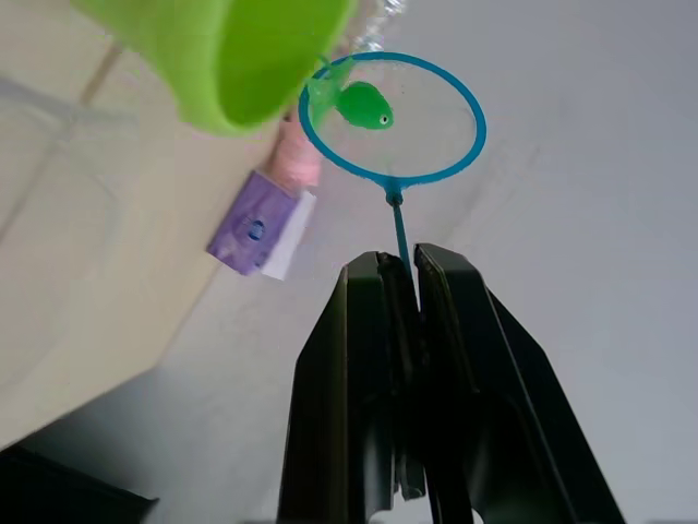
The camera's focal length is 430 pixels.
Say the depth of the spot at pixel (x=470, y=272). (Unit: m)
0.073m

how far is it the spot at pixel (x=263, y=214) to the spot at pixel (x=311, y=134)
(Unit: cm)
36.8cm

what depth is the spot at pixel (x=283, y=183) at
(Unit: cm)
53.1cm

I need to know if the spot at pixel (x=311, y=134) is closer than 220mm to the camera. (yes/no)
yes

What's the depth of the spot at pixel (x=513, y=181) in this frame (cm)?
57.3cm

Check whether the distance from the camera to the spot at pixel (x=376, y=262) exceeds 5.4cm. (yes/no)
yes

